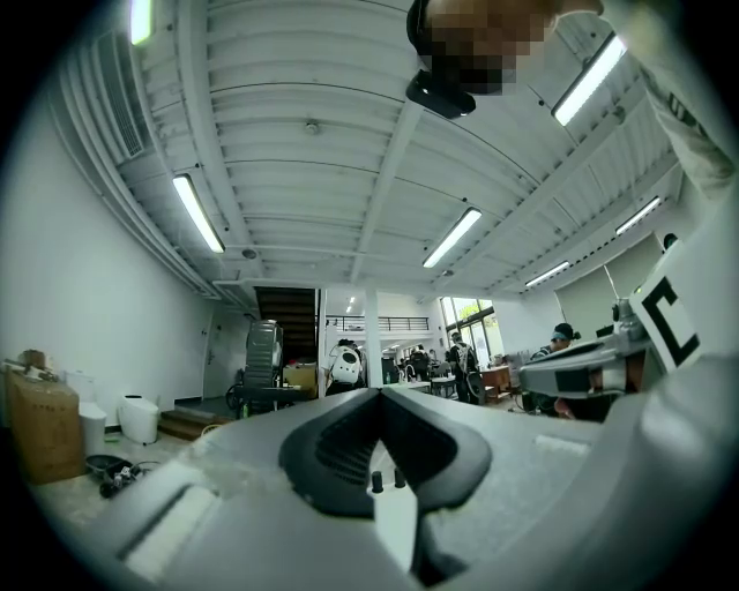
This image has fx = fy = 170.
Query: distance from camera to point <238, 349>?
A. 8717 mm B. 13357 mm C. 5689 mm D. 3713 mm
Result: D
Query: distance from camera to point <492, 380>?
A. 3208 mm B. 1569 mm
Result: A
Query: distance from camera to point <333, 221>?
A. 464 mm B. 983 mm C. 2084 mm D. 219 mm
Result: C
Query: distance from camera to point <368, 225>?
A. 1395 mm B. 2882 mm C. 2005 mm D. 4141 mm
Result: C
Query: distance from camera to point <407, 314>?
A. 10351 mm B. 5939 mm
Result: B
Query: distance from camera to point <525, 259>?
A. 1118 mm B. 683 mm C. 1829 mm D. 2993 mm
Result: D
